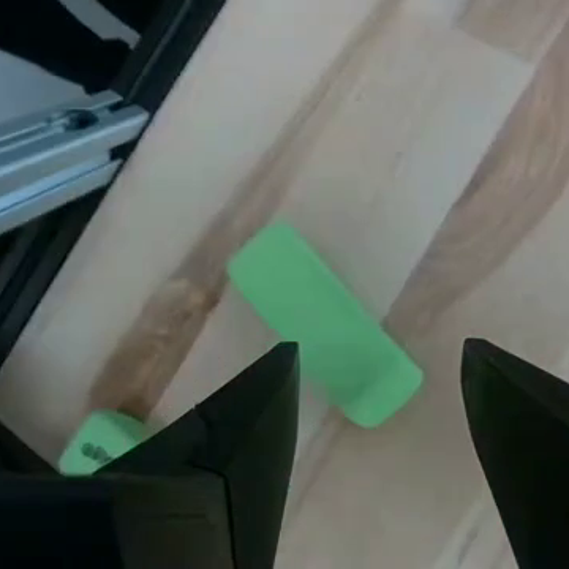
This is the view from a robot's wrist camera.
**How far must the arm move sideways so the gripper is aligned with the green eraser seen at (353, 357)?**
Left 0.3 inches

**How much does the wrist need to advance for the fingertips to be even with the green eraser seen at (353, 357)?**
Around 0.7 inches

